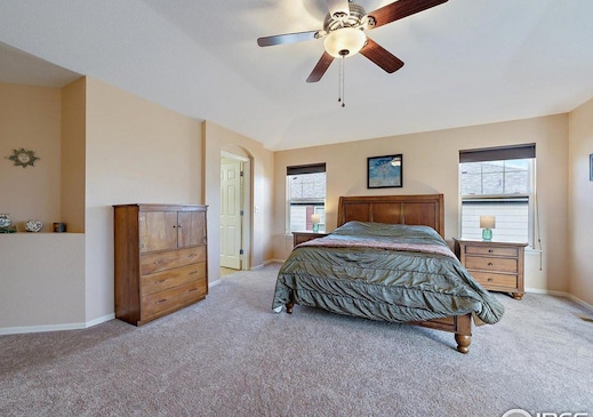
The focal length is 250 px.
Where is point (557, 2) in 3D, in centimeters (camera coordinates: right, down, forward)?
(206, -164, 237)

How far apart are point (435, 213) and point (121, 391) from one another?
4.62m

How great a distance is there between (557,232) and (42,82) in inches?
266

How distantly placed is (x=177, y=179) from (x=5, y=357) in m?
2.53

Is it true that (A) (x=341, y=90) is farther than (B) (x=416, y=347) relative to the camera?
Yes

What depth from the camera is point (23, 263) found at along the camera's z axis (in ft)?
7.35

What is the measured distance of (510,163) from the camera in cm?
422

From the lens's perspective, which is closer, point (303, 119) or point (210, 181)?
point (210, 181)

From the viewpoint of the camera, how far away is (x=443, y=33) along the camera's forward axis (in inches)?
104

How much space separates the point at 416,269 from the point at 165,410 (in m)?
2.27

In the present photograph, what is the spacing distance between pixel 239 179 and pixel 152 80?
7.95 feet

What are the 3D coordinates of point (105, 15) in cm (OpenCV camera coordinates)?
(-166, -165, 213)

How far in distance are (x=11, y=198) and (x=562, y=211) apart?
6913 millimetres

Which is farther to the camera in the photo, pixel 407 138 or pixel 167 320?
pixel 407 138

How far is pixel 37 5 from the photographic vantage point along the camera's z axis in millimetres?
1908

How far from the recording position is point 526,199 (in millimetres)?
4114

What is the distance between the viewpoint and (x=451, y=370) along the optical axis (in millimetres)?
1939

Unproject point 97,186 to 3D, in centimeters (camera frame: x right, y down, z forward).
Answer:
(-219, -23, 259)

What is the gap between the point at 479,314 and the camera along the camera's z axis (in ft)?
7.14

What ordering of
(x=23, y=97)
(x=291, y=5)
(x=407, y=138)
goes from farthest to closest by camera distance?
(x=407, y=138) > (x=23, y=97) > (x=291, y=5)

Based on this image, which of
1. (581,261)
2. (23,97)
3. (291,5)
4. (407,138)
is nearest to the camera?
(291,5)

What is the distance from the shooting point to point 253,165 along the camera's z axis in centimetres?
507

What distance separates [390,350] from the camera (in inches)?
85.9
